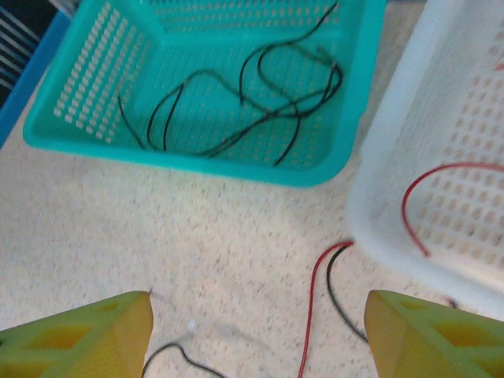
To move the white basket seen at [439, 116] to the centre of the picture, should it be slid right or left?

left

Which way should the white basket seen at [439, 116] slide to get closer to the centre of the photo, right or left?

left

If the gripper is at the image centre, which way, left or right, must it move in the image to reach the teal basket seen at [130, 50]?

left

